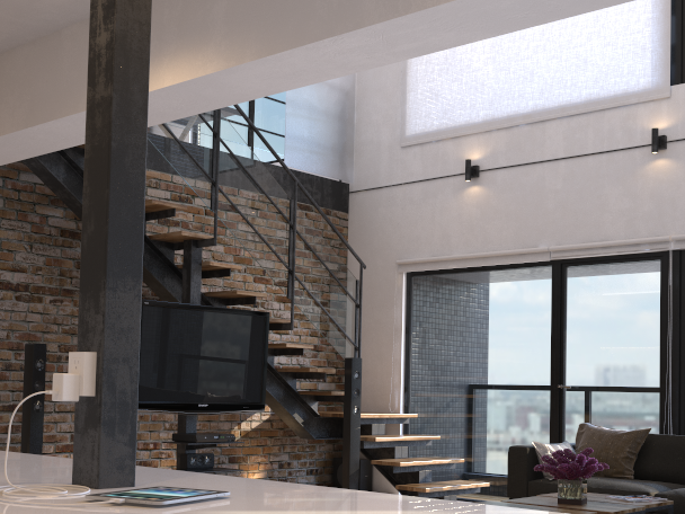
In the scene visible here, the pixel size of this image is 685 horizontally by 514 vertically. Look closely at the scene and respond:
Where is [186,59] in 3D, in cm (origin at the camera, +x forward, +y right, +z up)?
(431, -66, 83)

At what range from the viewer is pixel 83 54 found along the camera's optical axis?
191 inches

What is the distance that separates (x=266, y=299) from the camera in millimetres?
8896

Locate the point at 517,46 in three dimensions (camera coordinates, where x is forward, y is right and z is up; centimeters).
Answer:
(867, 149, 178)

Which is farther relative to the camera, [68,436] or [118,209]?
[68,436]

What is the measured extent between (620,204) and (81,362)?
6.34m

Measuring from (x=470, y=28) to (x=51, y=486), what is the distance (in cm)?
223

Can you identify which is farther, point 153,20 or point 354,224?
point 354,224

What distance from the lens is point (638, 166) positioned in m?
7.77

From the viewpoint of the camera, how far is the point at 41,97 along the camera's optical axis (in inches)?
200

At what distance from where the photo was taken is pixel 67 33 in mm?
4981

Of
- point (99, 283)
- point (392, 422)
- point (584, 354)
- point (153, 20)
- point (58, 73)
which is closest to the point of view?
point (99, 283)

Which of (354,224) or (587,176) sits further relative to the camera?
(354,224)

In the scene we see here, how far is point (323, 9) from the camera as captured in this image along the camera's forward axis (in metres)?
3.78

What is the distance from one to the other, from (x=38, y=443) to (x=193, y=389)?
1.10 metres

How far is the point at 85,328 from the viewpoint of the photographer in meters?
2.21

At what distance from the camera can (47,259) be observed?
733 cm

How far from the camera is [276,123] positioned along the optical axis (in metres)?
9.30

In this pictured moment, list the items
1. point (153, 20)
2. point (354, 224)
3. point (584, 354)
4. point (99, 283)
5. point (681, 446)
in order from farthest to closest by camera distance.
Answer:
point (354, 224) > point (584, 354) > point (681, 446) > point (153, 20) > point (99, 283)

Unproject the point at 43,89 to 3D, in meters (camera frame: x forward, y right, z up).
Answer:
(5.08, -1.49, 0.83)

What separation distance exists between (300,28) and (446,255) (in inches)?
207

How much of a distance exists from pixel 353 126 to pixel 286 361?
7.97 ft

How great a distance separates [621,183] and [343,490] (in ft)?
20.2
